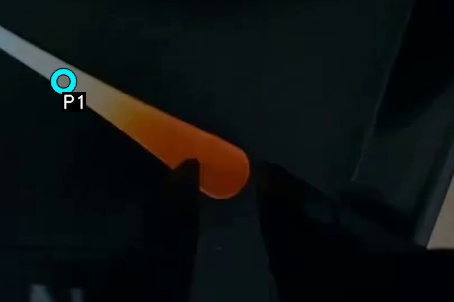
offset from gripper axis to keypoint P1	1.9 inches to the left, 1.2 inches up
